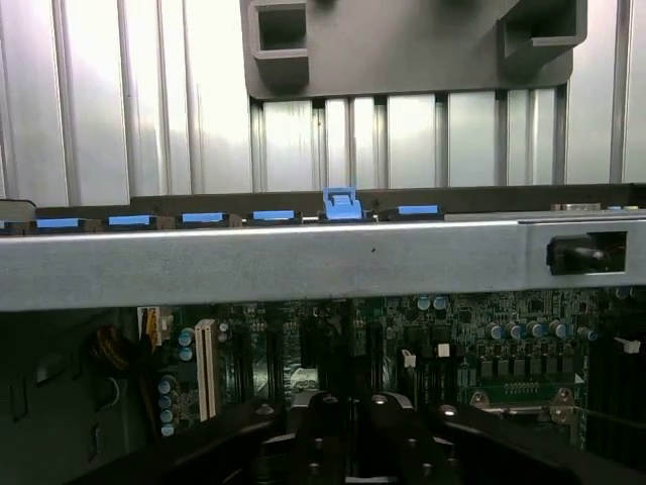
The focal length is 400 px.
* **depth order the spot at pixel x=127, y=17 vs the spot at pixel x=620, y=270 - farther:** the spot at pixel x=127, y=17
* **estimated depth of the spot at pixel x=121, y=142:** 0.248 m
* **the spot at pixel x=207, y=298 or the spot at pixel x=625, y=92 farther away:** the spot at pixel x=625, y=92
* **camera-to-spot at pixel x=227, y=400 distance:** 0.246 m
* **range to the spot at pixel x=17, y=195:** 0.247 m
* **range the spot at pixel x=17, y=195 to the spot at pixel x=207, y=298:** 0.231 m
